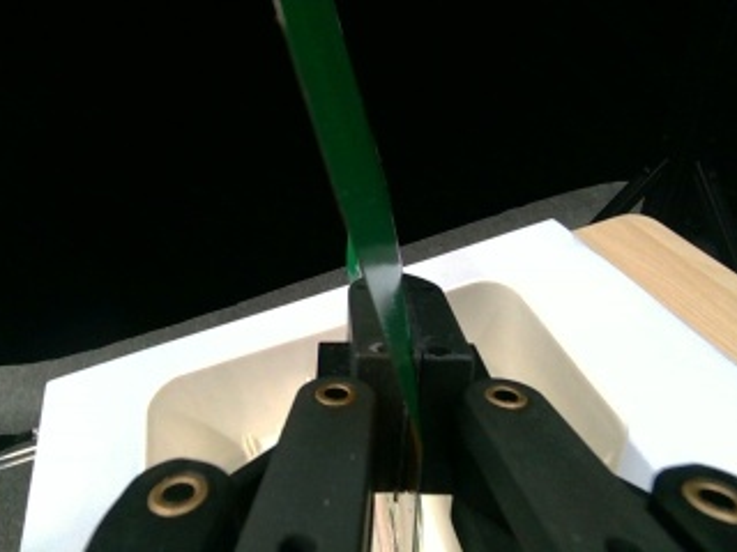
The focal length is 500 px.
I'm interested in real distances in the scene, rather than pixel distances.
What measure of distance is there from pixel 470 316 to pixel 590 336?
124mm

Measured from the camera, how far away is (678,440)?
329 millimetres

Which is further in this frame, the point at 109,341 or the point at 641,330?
the point at 109,341

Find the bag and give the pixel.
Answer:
(337, 148)

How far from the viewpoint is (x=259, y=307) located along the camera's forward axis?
4.069 feet

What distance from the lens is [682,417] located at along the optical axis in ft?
1.121

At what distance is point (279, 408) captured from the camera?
337mm

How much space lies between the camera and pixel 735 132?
1.175m

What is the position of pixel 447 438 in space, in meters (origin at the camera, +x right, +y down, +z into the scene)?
(0.012, 0.025, 0.078)

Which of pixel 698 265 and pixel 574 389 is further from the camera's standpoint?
pixel 698 265

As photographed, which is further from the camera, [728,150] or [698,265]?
[728,150]

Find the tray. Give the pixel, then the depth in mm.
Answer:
[219, 415], 323 mm

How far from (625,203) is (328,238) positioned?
77.2cm

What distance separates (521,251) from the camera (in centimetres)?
48.8

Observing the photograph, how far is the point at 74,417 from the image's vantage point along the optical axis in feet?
1.289

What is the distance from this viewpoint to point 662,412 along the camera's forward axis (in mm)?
345

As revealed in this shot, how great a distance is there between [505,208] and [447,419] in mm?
1262

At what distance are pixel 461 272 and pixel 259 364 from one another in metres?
0.236

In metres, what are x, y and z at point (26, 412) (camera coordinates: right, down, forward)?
(-0.904, 0.363, 1.265)
